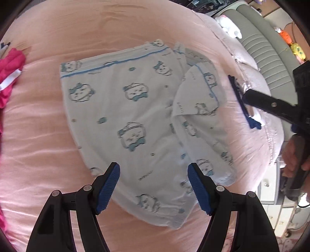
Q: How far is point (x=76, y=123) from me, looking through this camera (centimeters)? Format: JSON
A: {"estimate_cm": 13.5}
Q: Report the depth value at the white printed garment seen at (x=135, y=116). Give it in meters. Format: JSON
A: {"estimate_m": 0.170}
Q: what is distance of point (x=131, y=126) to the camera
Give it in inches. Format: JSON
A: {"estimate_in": 6.5}
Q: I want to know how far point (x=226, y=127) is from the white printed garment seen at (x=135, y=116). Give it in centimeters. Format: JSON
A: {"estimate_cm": 22.7}
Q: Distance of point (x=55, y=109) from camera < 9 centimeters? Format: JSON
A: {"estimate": false}
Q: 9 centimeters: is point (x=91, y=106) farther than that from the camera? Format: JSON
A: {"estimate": true}
